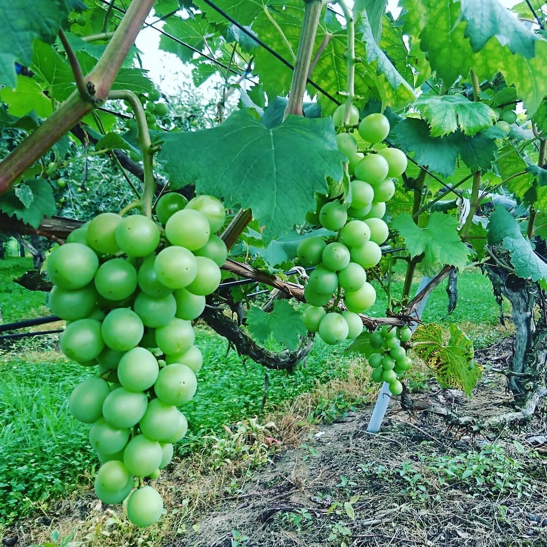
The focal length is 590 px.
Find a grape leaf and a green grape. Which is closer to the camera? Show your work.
Grape leaf: at (257, 164), depth ≈ 32.2 cm
Green grape: at (72, 266), depth ≈ 29.0 cm
Depths: 29.0 < 32.2
Closer: green grape
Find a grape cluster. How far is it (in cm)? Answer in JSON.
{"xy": [131, 329], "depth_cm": 29.6}
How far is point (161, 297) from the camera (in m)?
0.304
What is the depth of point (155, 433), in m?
0.306
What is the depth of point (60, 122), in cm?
28.3
